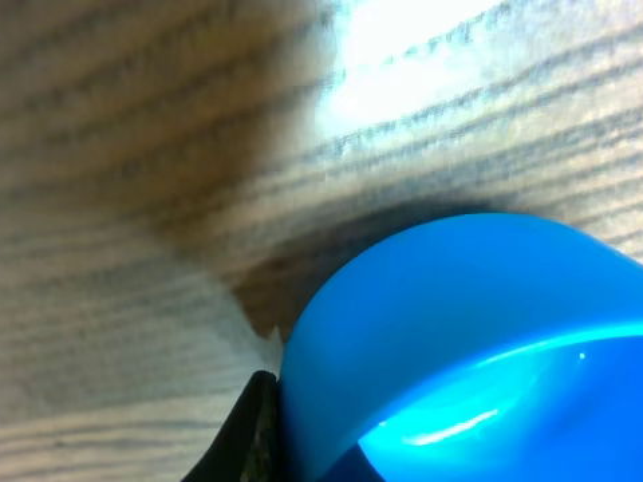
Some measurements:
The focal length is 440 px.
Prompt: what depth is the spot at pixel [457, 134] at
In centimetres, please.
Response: approx. 8.7 cm

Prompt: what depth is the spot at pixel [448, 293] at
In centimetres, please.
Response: approx. 7.2 cm

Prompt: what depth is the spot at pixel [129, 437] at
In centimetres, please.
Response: approx. 11.5 cm

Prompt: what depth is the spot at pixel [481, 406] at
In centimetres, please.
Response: approx. 11.6 cm

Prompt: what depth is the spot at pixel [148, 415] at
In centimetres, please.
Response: approx. 11.2 cm

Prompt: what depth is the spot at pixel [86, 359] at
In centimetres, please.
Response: approx. 10.1 cm

